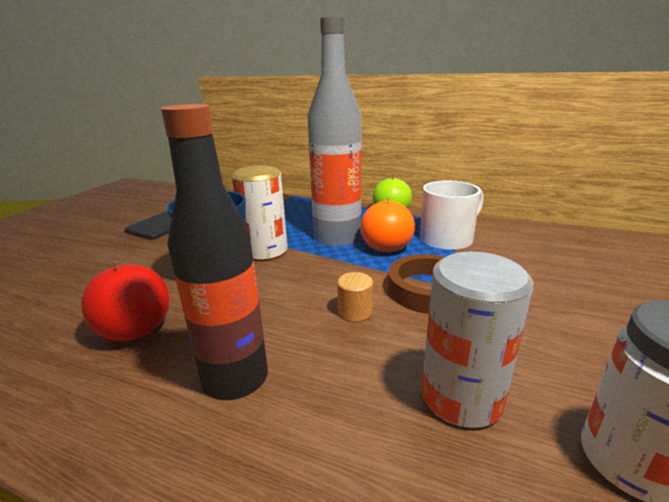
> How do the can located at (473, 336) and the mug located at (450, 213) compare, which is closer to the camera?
The can.
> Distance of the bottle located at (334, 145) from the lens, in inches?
20.6 in.
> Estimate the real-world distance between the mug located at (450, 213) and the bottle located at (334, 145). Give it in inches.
7.3 in.
